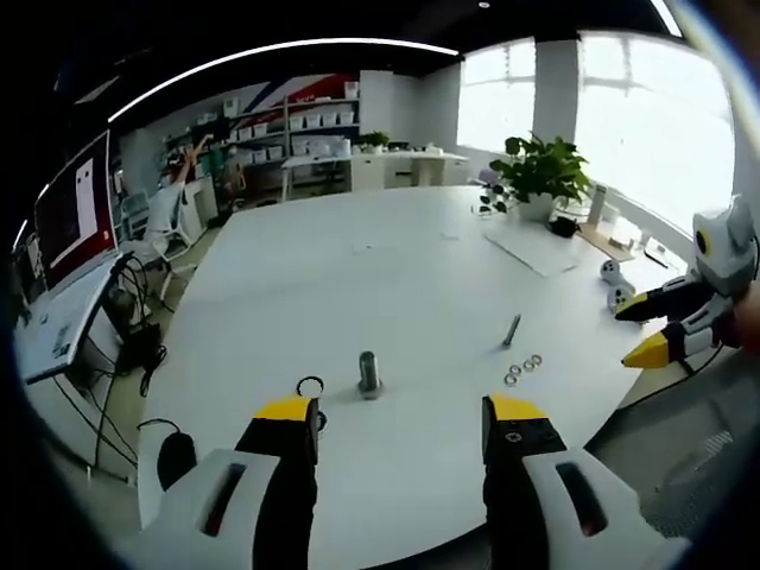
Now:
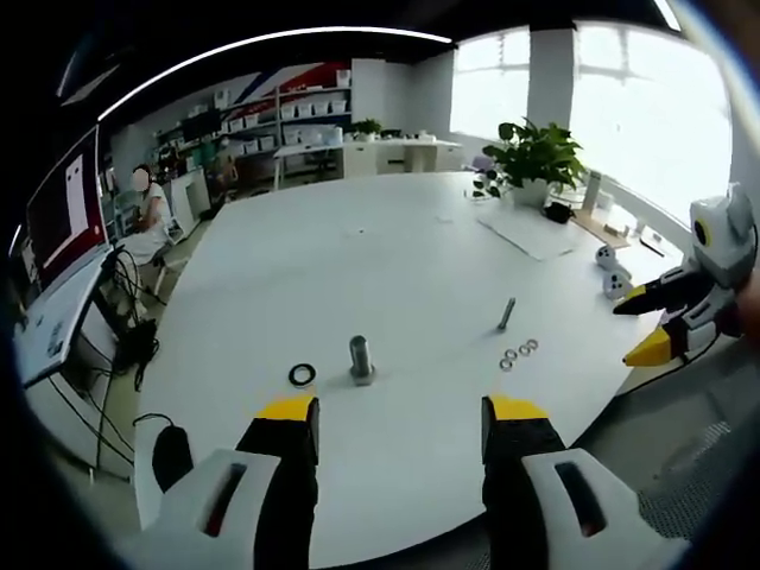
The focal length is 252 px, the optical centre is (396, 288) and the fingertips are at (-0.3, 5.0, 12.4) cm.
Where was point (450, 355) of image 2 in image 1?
[456, 371]
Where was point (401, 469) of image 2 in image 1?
[406, 480]
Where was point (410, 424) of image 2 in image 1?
[415, 437]
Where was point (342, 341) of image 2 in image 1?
[351, 355]
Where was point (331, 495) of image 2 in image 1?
[336, 504]
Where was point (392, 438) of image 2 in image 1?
[398, 451]
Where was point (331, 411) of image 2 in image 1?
[338, 423]
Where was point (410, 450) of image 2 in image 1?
[415, 462]
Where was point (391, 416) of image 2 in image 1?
[397, 429]
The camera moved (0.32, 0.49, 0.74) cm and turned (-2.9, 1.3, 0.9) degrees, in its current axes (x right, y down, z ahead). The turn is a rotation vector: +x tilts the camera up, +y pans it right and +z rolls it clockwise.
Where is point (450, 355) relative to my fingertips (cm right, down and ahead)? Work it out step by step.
In image 1: (456, 371)
Lens distortion: small
With the camera's turn undone = (456, 371) rotated by (2.9, -1.3, -0.9) degrees = (450, 356)
Shift in y = 356 - 355 = 1 px, too small to triangulate
Depth by eye ~ 31.8 cm
Right of the camera ~ 7.1 cm
Down from the camera ~ 8.9 cm
From the fingertips = (right, down, depth) - fingertips = (7.1, 8.9, 31.8) - (-0.3, 5.0, 12.4) = (7.4, 3.9, 19.4) cm
Between the fingers? no
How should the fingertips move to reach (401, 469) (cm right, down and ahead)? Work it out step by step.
In image 1: (406, 480)
Lens distortion: too large to triangulate
Depth by eye ~ 20.2 cm
Right of the camera ~ 0.5 cm
Down from the camera ~ 18.0 cm
From the fingertips = (right, down, depth) - fingertips = (0.5, 18.0, 20.2) - (-0.3, 5.0, 12.4) = (0.8, 13.0, 7.8) cm
Between the fingers? no
